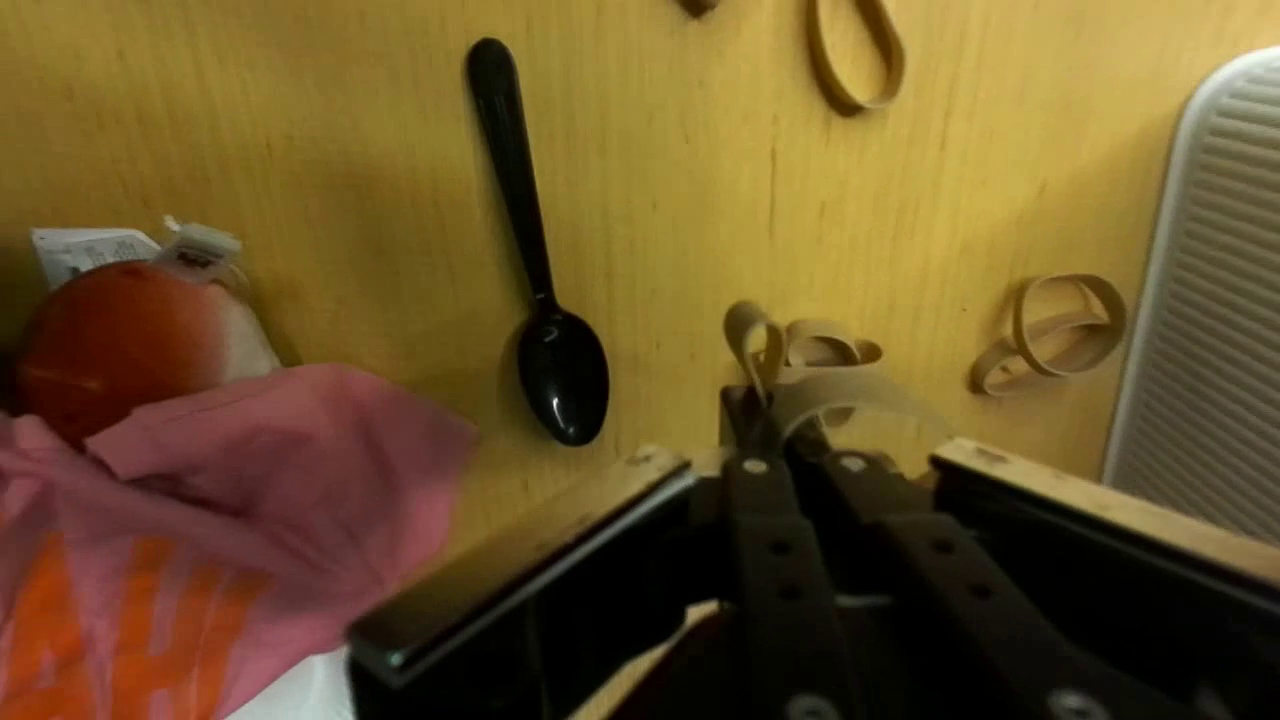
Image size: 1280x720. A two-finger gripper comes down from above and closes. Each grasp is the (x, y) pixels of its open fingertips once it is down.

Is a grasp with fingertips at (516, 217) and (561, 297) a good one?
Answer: No

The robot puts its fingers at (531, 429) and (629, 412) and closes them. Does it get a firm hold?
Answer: No

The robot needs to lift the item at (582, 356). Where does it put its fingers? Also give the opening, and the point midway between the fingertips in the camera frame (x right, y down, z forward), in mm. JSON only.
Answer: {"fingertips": [[494, 261], [577, 253]], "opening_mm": 32, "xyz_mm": [-39, -39, 281]}

